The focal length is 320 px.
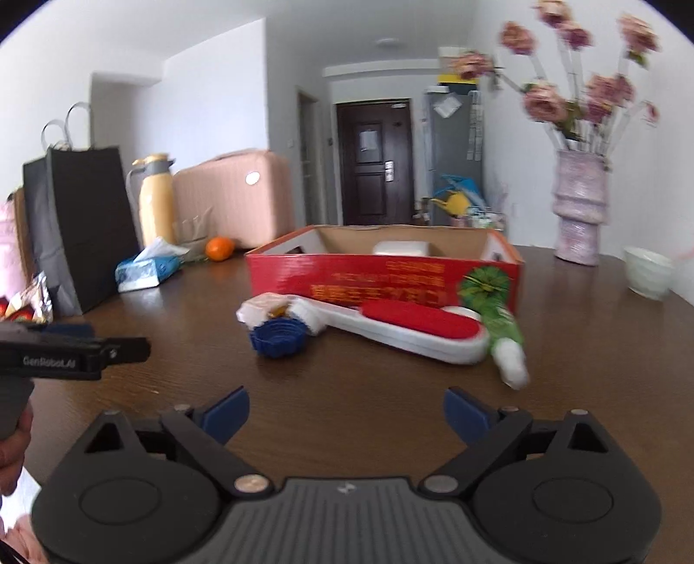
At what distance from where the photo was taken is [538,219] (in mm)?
1357

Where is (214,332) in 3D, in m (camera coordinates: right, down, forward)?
(-0.156, 0.022, 0.353)

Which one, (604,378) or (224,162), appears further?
(224,162)

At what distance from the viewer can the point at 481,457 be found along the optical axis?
6.4 centimetres

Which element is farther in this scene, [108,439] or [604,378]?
[604,378]

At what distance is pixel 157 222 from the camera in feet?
2.53

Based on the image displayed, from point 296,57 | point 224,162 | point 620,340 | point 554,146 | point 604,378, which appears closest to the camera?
point 604,378

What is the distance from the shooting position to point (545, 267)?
526mm

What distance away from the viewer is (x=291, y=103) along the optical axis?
2.98 metres

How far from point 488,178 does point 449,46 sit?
190.7cm

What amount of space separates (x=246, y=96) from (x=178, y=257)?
2712mm

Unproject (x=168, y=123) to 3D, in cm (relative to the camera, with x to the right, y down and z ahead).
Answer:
(-198.7, -208.6, 268.8)

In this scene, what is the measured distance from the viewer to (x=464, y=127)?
257.7cm

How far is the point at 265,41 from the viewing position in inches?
86.50

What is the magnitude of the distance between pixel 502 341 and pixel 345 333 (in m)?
0.16

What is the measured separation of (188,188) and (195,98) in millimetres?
2907

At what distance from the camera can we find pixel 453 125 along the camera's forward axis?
2597 mm

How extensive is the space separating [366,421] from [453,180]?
9.157 ft

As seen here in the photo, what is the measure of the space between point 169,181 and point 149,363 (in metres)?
0.72

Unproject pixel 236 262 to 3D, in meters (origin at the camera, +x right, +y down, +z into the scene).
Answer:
(-0.238, -0.108, 0.652)

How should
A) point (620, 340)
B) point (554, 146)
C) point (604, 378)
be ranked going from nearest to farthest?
point (604, 378)
point (620, 340)
point (554, 146)

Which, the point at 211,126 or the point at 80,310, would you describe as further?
the point at 211,126

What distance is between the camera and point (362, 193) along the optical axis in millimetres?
4734
